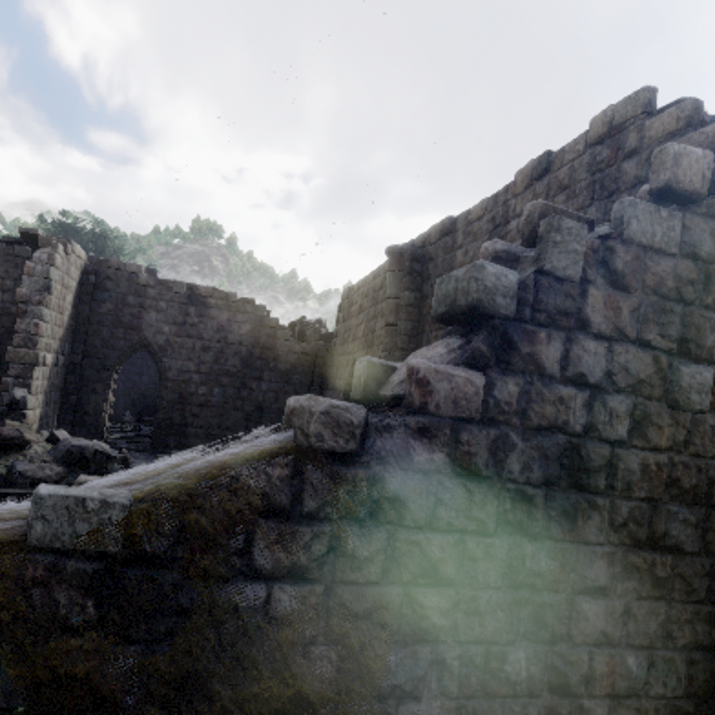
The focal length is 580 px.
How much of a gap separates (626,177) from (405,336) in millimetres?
7033

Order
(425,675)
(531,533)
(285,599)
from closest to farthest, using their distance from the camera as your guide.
(285,599) → (425,675) → (531,533)

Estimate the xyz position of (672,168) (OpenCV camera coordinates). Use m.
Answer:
(2.56, -1.51, 4.81)

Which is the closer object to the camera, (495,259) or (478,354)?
(478,354)

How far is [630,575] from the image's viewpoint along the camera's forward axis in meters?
4.58

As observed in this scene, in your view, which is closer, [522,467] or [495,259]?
[522,467]

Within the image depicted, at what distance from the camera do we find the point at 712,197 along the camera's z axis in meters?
4.99

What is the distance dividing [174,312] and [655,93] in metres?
18.5

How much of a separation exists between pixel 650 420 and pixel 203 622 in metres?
3.77

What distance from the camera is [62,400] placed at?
2097 centimetres

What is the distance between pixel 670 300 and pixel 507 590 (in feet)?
8.95

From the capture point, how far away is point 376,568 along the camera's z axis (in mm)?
4015

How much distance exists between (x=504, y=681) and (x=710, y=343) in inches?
129

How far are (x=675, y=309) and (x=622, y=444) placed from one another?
4.00ft

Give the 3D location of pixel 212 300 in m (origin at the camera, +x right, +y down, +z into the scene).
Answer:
(-5.54, -2.08, 23.13)

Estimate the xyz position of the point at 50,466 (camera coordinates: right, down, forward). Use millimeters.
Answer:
(-6807, 2476, 13109)

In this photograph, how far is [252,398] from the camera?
76.3 ft

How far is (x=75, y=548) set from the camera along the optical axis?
3.51 m

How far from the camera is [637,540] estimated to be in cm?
462

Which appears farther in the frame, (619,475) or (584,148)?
(584,148)

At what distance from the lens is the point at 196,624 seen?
143 inches

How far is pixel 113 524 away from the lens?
11.8ft

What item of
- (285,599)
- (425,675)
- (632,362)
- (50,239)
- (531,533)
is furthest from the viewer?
(50,239)
